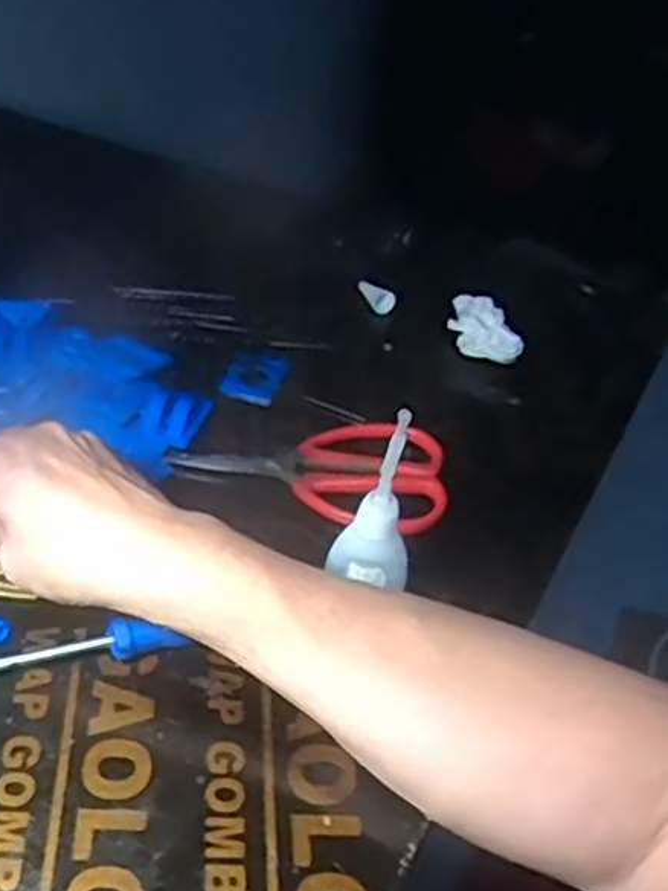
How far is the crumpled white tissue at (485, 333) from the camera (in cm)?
55.6
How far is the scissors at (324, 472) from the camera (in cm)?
47.6
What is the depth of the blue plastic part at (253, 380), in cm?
52.7
